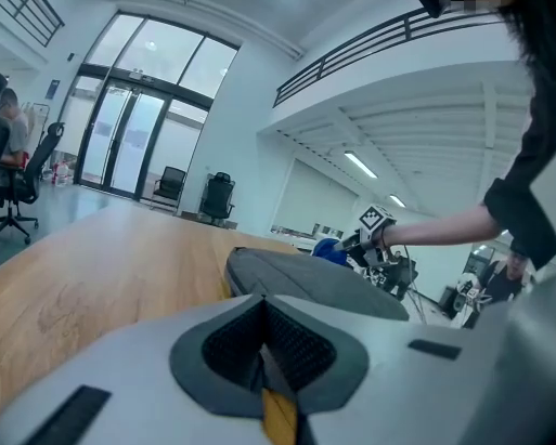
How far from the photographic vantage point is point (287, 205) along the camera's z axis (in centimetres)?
454.1

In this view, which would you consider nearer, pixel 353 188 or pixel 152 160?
pixel 152 160

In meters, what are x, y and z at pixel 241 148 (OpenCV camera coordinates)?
(-0.828, -1.699, 3.473)

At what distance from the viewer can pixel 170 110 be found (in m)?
2.739

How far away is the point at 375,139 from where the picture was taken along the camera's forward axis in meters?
2.493

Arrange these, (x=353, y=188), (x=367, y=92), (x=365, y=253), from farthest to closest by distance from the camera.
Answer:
(x=353, y=188) → (x=367, y=92) → (x=365, y=253)

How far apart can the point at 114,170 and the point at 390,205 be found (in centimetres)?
827.4

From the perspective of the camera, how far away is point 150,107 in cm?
248.1

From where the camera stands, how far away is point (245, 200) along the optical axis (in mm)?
3857

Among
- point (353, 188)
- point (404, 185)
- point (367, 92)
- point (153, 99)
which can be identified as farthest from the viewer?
point (353, 188)

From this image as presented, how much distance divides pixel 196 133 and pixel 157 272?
3898 mm

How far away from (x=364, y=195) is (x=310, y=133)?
3.613 meters

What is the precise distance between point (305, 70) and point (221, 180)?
113.24 inches

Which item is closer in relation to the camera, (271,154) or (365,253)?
(365,253)

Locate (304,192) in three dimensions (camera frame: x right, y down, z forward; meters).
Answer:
(0.761, -0.875, 4.680)

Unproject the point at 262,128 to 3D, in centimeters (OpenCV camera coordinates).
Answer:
(-30.4, -207.3, 325.4)

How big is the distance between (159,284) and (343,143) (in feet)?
12.213

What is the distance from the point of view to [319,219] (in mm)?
5230

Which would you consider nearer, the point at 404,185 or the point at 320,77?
the point at 320,77

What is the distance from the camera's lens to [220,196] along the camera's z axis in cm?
314.1

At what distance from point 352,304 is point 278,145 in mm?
4174

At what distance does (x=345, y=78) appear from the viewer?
146.8 cm

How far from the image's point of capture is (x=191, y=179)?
10.360ft
